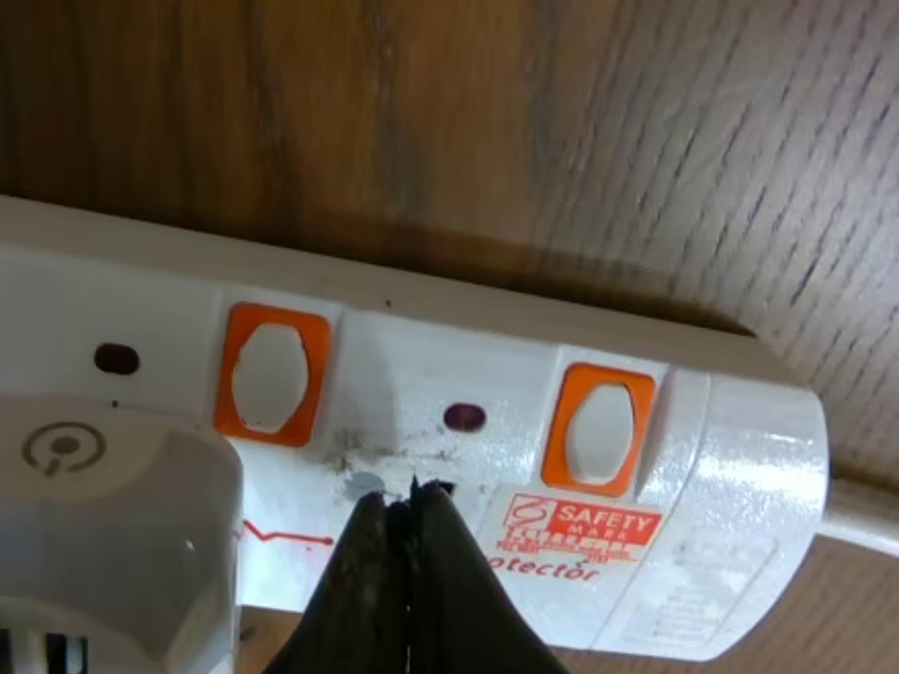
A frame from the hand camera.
Estimate the orange-framed switch at (279, 339)'s real width, not how big it looks in the image. Report lengths in centimetres. Answer in JSON.
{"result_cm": 1.6}
